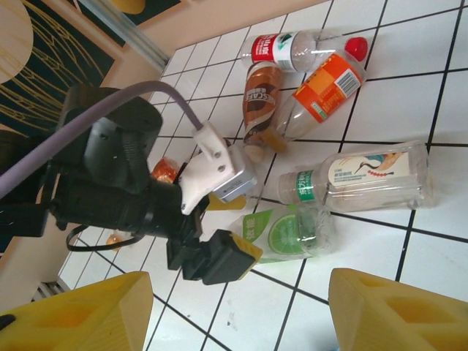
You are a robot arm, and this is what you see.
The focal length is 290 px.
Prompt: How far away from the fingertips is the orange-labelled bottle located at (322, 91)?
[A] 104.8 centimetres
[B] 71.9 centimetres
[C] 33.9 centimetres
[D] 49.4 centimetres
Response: [C]

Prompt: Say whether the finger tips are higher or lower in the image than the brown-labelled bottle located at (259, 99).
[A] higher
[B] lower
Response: [B]

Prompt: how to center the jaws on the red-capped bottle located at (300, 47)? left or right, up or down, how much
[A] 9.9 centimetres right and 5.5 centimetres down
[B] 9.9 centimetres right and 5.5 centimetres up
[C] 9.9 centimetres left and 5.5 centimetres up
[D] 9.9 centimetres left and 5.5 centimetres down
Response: [B]

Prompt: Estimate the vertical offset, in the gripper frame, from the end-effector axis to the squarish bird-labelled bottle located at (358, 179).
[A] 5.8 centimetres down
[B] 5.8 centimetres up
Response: [A]

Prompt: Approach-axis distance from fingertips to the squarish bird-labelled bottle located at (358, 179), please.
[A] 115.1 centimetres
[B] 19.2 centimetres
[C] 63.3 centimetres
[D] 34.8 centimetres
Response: [B]

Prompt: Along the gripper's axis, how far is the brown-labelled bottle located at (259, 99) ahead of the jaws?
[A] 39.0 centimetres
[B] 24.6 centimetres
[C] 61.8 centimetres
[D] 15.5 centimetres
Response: [A]

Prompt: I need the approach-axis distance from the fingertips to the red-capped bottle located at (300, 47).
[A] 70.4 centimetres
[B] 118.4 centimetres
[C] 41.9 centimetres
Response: [C]

